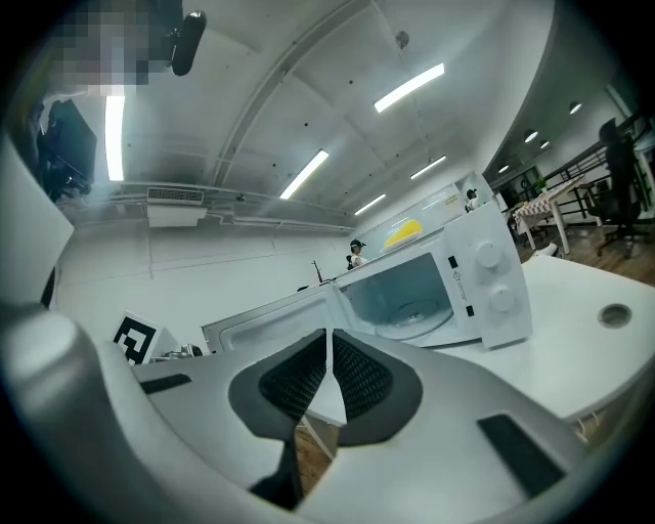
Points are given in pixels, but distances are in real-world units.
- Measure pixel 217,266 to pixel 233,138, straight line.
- 2.33 m
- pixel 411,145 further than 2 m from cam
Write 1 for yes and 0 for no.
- 1
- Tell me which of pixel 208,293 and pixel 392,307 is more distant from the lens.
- pixel 208,293
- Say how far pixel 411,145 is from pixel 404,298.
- 4.92 m
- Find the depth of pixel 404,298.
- 0.57 m
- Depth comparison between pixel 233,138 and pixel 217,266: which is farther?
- pixel 217,266
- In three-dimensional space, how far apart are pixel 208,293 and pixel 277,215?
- 2.42 m
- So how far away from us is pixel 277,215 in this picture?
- 3.80 m
